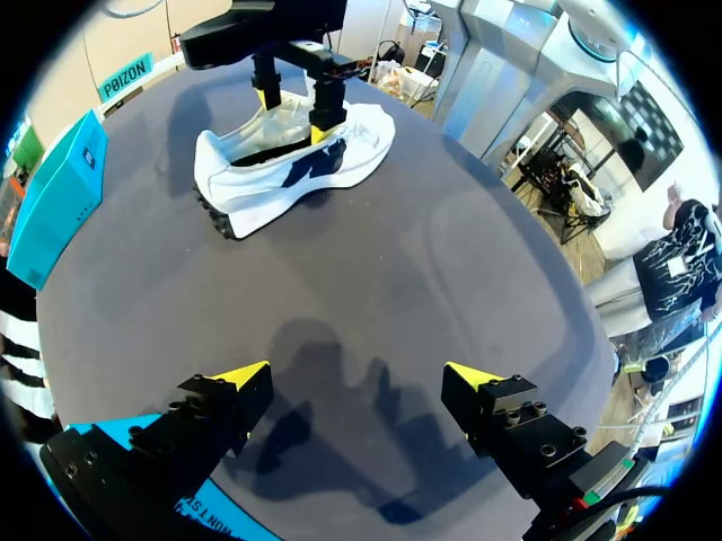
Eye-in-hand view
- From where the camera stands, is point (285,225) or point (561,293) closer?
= point (285,225)
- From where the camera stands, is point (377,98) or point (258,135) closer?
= point (258,135)
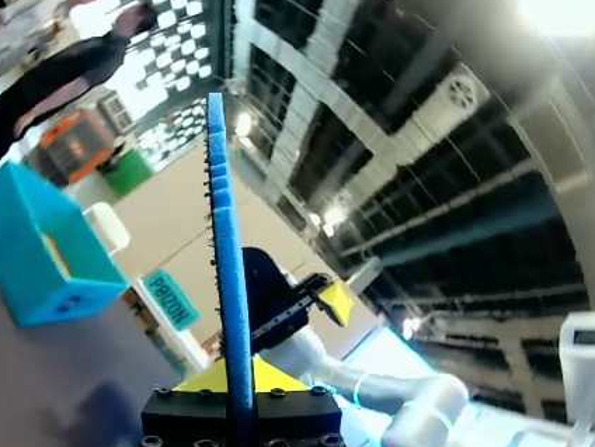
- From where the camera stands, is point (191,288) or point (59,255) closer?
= point (59,255)
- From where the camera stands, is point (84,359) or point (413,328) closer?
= point (84,359)
